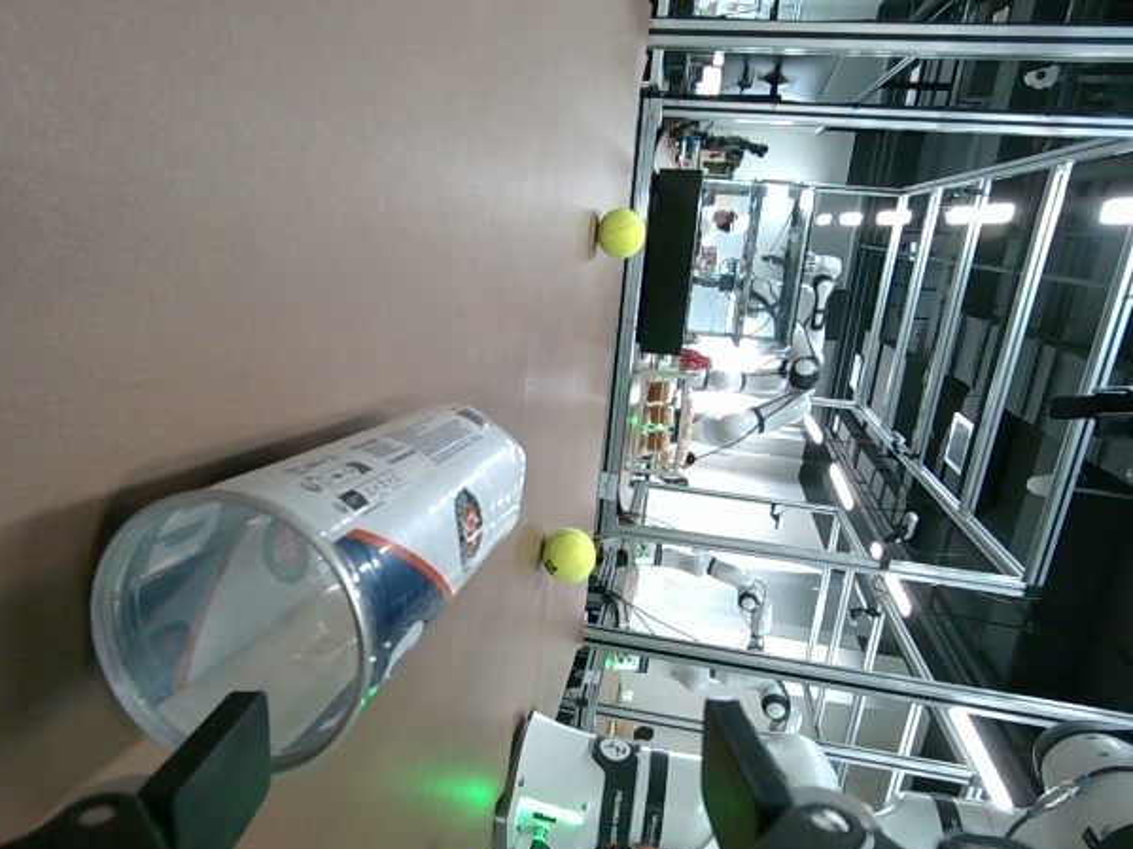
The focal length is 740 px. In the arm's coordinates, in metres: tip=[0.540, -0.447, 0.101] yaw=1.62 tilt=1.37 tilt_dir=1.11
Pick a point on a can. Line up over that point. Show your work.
Can: at (286, 581)
Spot straight below the gripper: (83, 661)
Error right in the image ≈ 0.067 m
Error up in the image ≈ -0.032 m (measured parallel to the ground, though from here the point appears above the landing spot)
Image right, in the arm's axes = (cos(yaw), sin(yaw)) = (cos(1.62), sin(1.62)) = (-0.049, 0.999)
Image up, in the arm's axes = (-sin(yaw), cos(yaw)) = (-0.999, -0.049)
Move = error right · image right + error up · image up = 0.067 · (-0.049, 0.999) + (-0.032) · (-0.999, -0.049) = (0.029, 0.069) m
Target = tip + move = (0.540, -0.447) + (0.029, 0.069) = (0.569, -0.378) m
Length of the move = √(0.029² + 0.069²) = 0.075 m
Lined up before moving (within 0.02 m)? 0.075 ≥ 0.02, so no
